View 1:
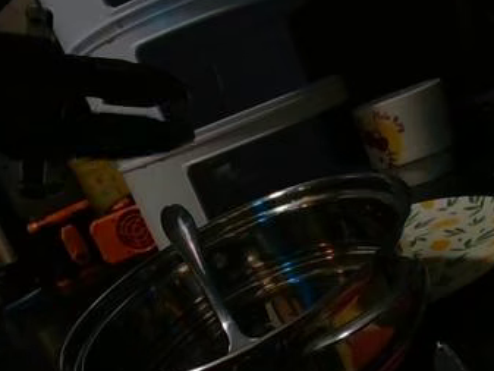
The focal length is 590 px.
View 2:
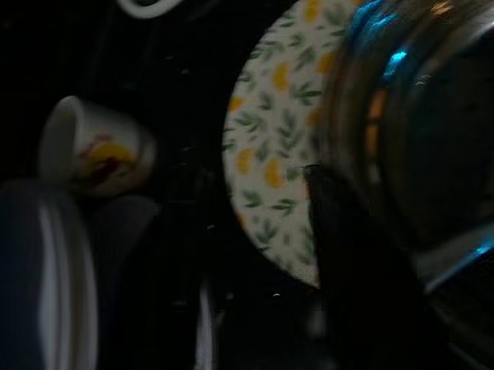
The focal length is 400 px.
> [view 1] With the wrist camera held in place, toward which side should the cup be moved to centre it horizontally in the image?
left
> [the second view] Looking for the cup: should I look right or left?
left
